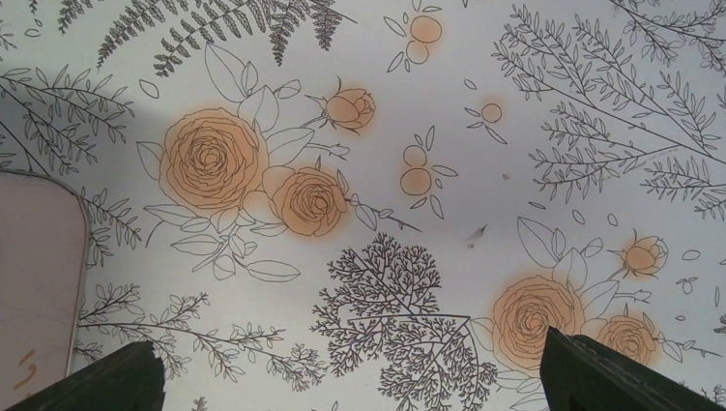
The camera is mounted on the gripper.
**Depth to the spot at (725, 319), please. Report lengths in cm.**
Relative to the camera, the spot at (725, 319) sits at a depth of 18.3 cm.

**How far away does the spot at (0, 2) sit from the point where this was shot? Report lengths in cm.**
The camera is separated from the spot at (0, 2) by 15.0 cm.

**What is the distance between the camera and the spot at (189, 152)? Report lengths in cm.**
The depth of the spot at (189, 152) is 15.8 cm.

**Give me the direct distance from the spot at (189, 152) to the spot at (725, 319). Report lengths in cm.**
Taking depth into account, the spot at (189, 152) and the spot at (725, 319) are 23.8 cm apart.

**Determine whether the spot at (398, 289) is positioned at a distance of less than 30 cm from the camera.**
Yes.

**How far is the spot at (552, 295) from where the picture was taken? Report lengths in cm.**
The depth at the spot at (552, 295) is 17.4 cm.

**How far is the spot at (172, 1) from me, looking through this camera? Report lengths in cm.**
The spot at (172, 1) has a depth from the camera of 15.8 cm.

